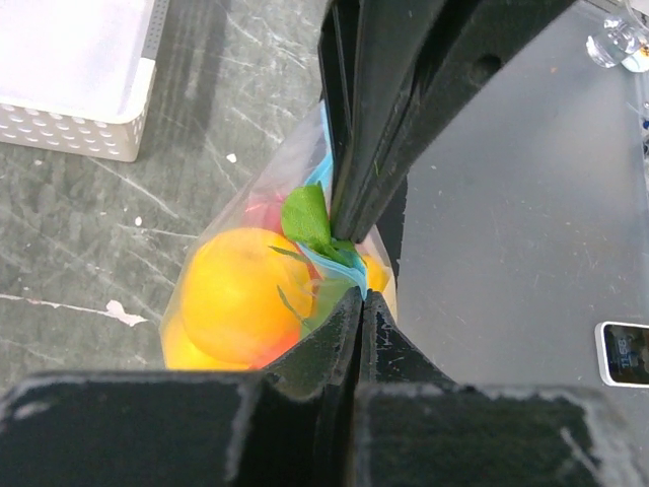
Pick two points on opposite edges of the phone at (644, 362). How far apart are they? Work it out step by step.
Actual size ≈ 7.7 cm
Edge pixels: (643, 386), (646, 325)
Size in pixels = sqrt((646 - 643)^2 + (386 - 325)^2) = 61 px
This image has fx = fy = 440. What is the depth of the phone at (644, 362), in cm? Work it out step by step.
Depth = focal length * actual size / size in pixels = 440 * 7.7 / 61 = 55.5 cm
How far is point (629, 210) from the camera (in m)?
0.632
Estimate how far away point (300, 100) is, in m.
0.489
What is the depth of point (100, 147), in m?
0.370
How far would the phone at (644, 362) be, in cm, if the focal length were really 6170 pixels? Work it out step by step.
Depth = focal length * actual size / size in pixels = 6170 * 7.7 / 61 = 778.8 cm
